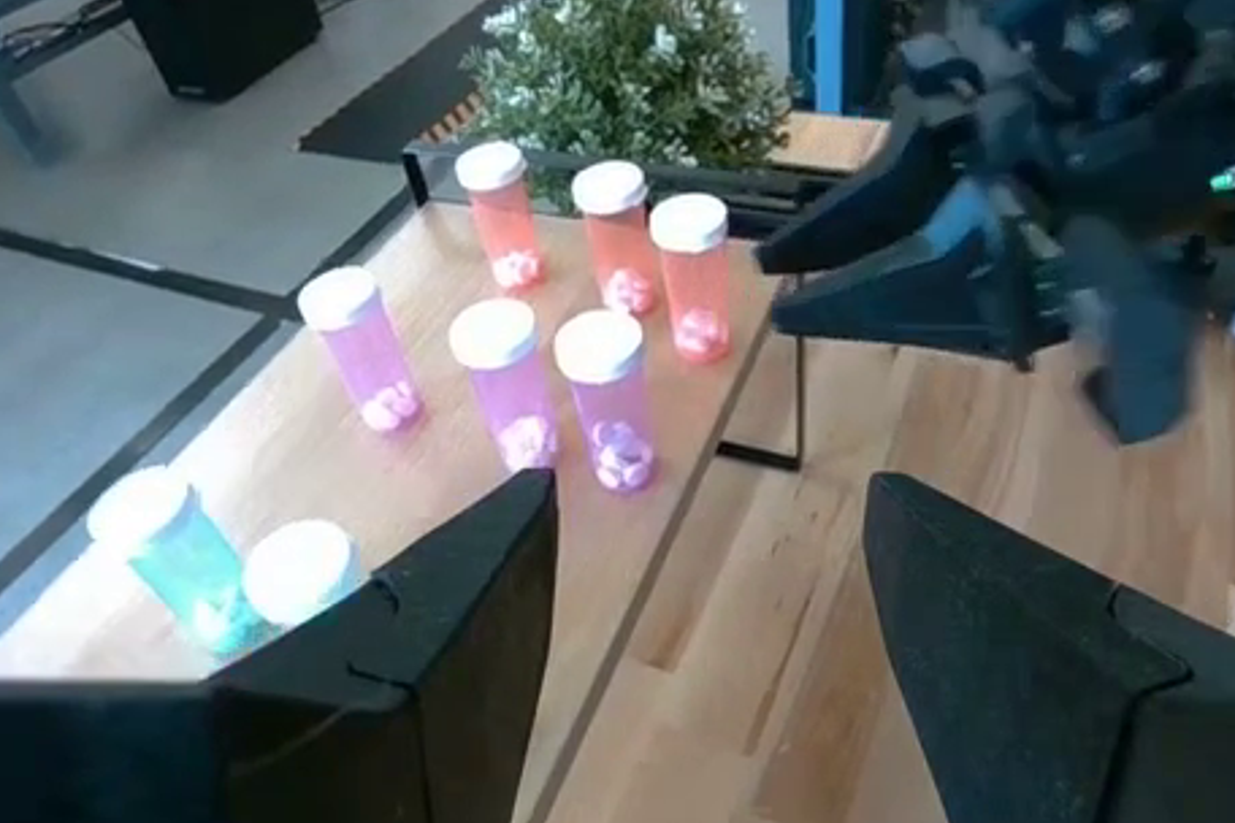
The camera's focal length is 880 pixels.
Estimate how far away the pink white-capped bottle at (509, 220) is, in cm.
39.0
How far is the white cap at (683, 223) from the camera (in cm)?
30.1
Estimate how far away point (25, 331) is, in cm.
212.6
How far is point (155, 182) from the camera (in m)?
2.637
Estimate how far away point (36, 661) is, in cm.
28.1
